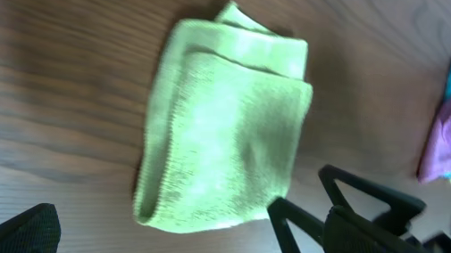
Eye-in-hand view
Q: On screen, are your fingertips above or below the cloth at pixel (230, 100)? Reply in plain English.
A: The fingertips appear below the cloth at pixel (230, 100) in the shot.
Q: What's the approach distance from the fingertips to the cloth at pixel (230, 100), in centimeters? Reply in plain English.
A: Looking down the gripper's axis, the fingertips are behind the cloth at pixel (230, 100) by 16.0 cm.
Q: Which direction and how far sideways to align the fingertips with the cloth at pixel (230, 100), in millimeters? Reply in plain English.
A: Compared with the fingertips, the cloth at pixel (230, 100) sits off to the side by 37 mm to the right.
